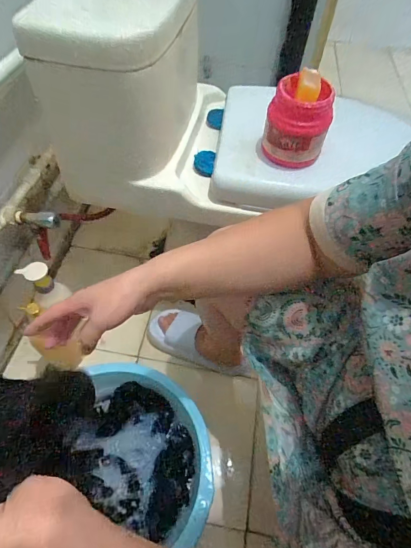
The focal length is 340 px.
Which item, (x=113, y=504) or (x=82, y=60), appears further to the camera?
(x=113, y=504)

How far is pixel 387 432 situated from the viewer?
0.282 m

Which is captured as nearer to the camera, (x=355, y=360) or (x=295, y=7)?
(x=355, y=360)

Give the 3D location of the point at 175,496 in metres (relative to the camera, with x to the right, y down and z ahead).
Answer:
(-0.053, 0.392, 0.602)

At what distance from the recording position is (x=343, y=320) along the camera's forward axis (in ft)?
1.391

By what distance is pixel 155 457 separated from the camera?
642 mm

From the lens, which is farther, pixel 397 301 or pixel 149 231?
pixel 149 231

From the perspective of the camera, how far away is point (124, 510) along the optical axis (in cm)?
57.8

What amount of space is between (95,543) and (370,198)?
353 millimetres

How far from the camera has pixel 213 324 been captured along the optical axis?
2.303 ft

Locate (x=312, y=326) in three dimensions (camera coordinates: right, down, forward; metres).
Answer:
(0.136, 0.066, 0.434)

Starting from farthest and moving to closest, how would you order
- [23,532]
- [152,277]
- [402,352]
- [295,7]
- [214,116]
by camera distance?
[295,7], [214,116], [152,277], [402,352], [23,532]

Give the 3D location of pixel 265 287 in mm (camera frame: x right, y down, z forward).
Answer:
(71, 16, 404)

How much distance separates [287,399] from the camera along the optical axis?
19.05 inches

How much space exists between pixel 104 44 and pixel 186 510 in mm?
712

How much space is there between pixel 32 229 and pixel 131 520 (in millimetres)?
573

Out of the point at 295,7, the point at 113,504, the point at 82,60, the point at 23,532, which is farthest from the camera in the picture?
the point at 295,7

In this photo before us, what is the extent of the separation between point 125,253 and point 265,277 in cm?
69.7

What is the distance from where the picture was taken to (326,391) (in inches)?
16.62

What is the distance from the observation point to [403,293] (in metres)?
0.295

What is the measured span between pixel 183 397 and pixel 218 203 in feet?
1.181

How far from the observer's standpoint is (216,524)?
0.665 metres

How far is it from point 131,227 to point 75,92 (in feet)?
1.502
